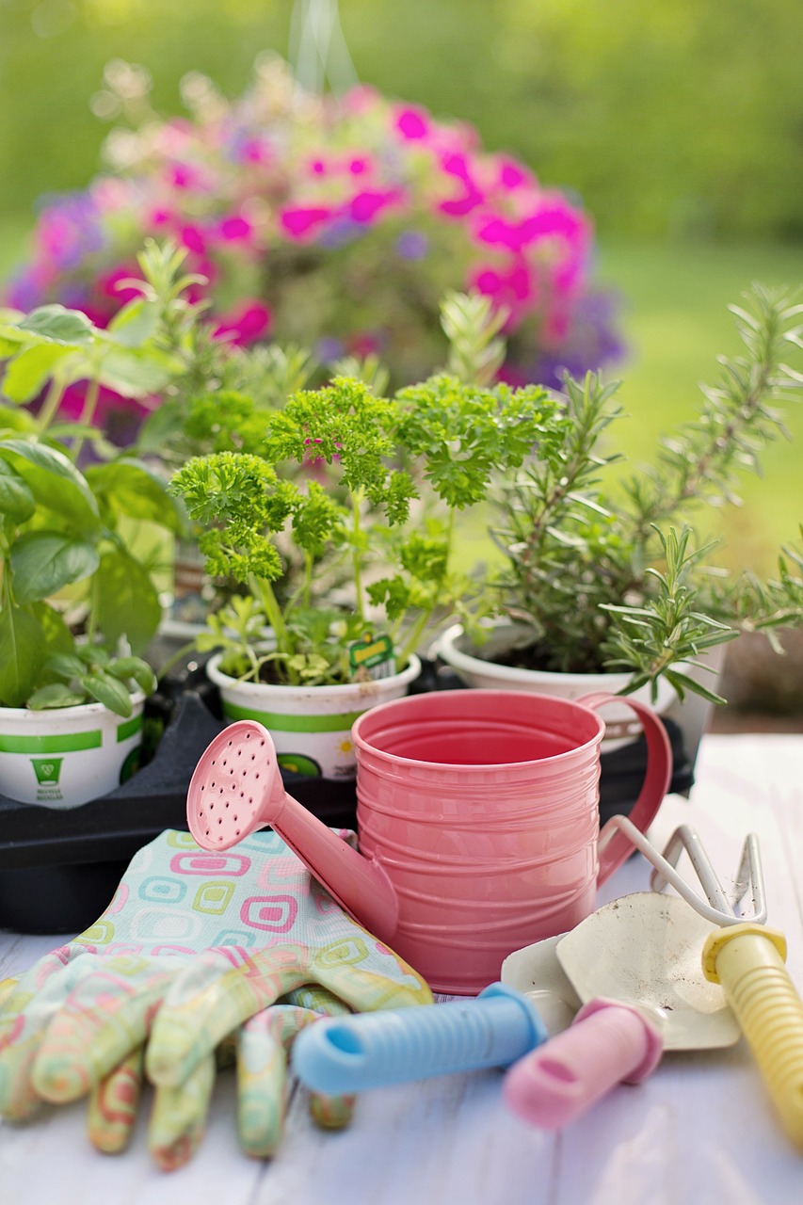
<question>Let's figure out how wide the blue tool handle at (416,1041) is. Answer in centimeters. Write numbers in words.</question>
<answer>Three centimetres.</answer>
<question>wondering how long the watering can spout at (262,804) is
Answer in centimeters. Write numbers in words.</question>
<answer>Eleven centimetres.</answer>
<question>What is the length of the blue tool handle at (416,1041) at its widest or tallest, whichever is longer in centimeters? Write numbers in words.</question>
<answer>Ten centimetres.</answer>
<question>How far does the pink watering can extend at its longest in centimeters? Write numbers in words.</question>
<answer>Twenty-one centimetres.</answer>
